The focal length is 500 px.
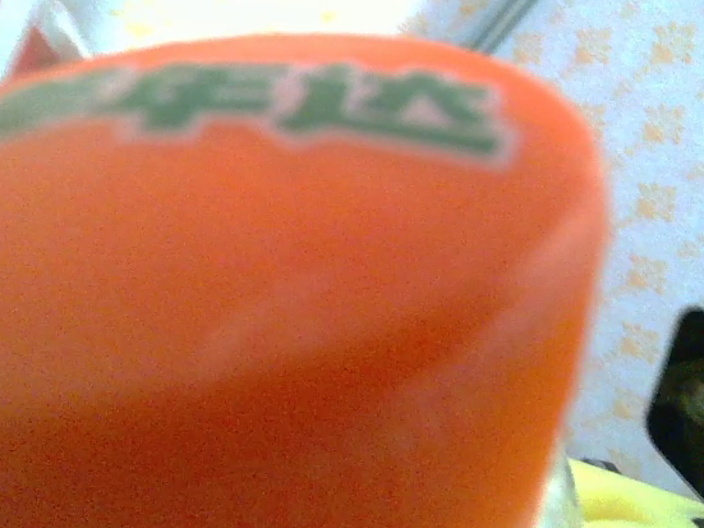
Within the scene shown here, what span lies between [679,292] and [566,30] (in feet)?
1.25

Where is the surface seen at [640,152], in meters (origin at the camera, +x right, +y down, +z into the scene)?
(0.370, -0.142, 0.650)

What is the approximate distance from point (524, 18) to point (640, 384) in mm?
541

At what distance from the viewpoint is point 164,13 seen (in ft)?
1.67

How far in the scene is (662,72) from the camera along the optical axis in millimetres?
622

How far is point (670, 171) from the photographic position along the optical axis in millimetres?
629

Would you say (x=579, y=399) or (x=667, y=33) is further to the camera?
(x=579, y=399)

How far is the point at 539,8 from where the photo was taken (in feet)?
2.36

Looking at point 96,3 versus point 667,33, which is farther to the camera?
point 667,33

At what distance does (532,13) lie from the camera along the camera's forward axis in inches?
28.72

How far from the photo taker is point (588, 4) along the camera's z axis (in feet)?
2.21

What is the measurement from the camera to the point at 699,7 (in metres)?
0.59

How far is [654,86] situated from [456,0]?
277mm

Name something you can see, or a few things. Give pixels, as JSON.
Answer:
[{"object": "orange label", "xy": [260, 327]}]

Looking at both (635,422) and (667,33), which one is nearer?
(667,33)

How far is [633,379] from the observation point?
68.7 centimetres

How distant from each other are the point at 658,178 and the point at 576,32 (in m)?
0.23

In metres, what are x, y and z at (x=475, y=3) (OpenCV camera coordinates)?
(0.174, -0.366, 0.713)
